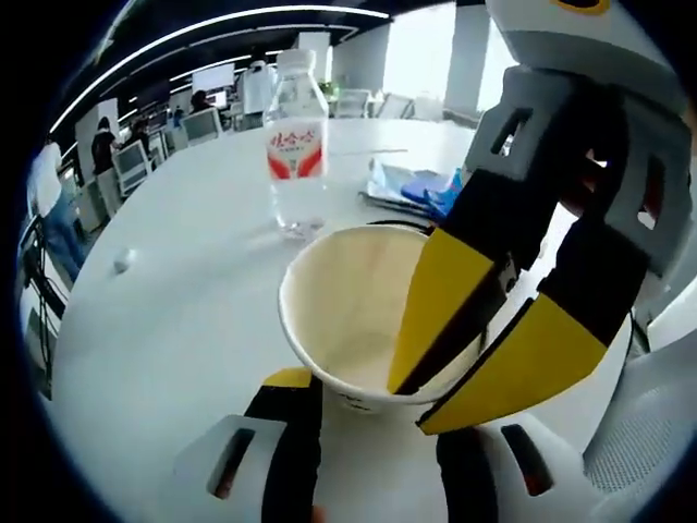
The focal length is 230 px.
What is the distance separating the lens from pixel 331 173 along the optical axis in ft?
1.163

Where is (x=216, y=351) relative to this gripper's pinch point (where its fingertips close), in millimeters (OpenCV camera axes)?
(-105, 8, 4)

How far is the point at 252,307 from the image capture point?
15.9 cm

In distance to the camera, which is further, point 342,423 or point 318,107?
point 318,107

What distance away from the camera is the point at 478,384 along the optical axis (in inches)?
1.80

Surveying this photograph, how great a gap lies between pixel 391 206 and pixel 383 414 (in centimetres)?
22.7

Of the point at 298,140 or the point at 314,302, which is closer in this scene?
the point at 314,302

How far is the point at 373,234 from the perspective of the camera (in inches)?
3.85

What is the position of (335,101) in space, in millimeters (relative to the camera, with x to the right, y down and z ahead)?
(-469, -2290, 2557)

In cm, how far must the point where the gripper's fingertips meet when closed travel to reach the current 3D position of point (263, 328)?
7.7

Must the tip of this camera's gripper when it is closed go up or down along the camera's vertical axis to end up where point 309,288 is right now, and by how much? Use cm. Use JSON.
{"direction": "up", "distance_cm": 4.2}

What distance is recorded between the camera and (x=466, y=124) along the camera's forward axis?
6.333 feet

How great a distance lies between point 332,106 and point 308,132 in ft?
10.876

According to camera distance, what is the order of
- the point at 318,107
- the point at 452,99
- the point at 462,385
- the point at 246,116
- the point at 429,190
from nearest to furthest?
the point at 462,385 → the point at 318,107 → the point at 429,190 → the point at 246,116 → the point at 452,99

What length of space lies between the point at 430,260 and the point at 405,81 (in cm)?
436.7

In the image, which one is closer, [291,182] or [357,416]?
[357,416]

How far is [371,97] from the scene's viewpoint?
2.744m

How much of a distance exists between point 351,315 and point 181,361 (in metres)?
0.136

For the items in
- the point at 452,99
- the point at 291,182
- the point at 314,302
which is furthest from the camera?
the point at 452,99

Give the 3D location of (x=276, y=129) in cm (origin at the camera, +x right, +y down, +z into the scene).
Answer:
(-7.2, -10.7, 14.4)

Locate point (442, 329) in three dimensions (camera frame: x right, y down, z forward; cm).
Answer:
(1.8, 1.5, 5.4)

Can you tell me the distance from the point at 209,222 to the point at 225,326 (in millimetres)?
170

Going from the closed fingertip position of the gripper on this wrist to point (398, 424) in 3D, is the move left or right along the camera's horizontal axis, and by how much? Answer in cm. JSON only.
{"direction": "right", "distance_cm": 1.9}

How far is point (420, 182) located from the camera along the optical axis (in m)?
0.319

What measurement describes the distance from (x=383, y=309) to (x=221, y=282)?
150mm

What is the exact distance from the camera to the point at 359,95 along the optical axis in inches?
102.00

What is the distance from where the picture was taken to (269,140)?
5.91 inches
